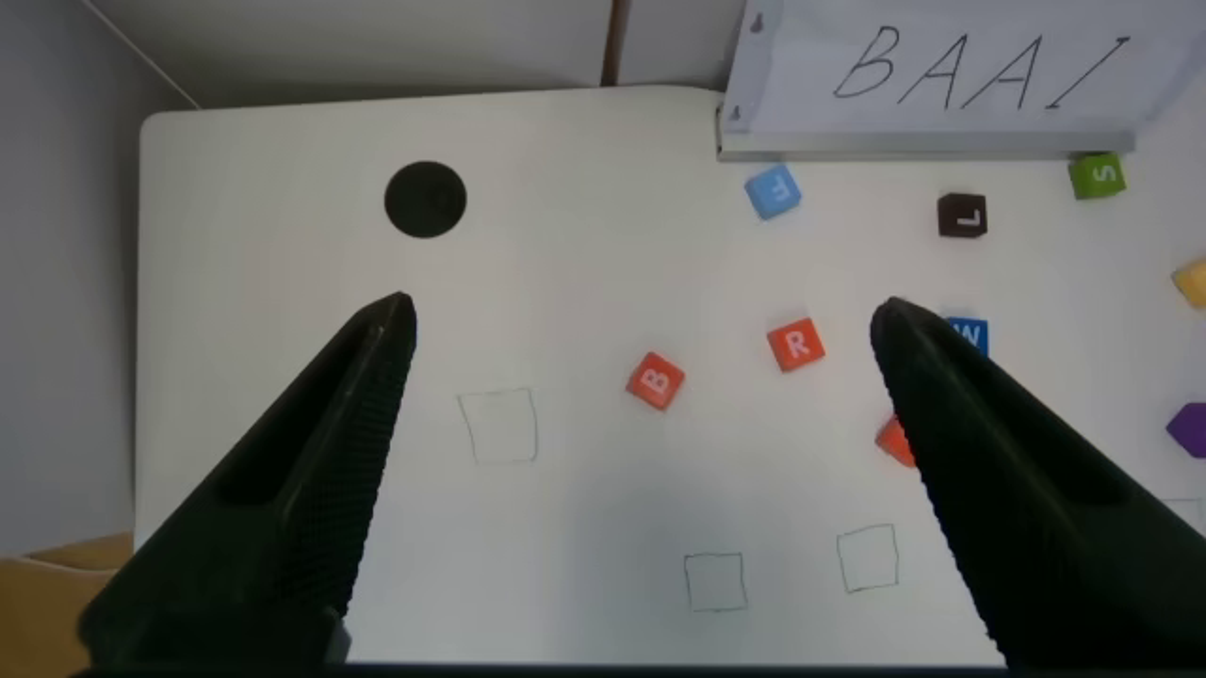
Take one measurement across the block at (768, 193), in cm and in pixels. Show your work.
Actual span ≈ 3.5 cm
Edge pixels: (752, 202), (795, 181)
Span in the image = √((795 − 752)² + (202 − 181)²) = 48 px
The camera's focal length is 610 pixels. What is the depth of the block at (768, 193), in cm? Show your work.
Distance from the camera = focal length × actual span / span in the image = 610 × 3.5 / 48 = 44.5 cm
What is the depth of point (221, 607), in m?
0.063
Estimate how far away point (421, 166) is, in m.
0.445
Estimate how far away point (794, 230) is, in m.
0.458
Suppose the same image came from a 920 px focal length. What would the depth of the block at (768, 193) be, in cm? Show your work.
Distance from the camera = focal length × actual span / span in the image = 920 × 3.5 / 48 = 67.1 cm
